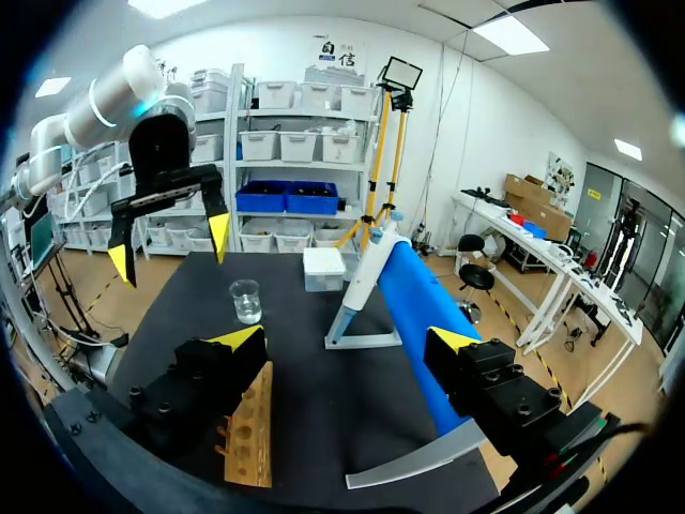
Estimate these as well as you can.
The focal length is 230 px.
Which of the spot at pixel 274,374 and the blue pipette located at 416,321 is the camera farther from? the spot at pixel 274,374
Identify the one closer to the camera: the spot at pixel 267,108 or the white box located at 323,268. the white box located at 323,268
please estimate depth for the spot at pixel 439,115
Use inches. 81 in
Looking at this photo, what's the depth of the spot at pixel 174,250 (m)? 1.81 m
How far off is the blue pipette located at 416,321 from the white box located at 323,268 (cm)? 40 cm
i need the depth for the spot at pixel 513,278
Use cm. 225 cm
